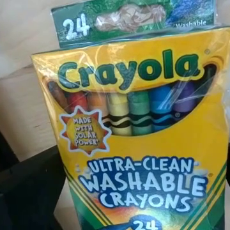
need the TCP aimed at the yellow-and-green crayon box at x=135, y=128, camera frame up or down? up
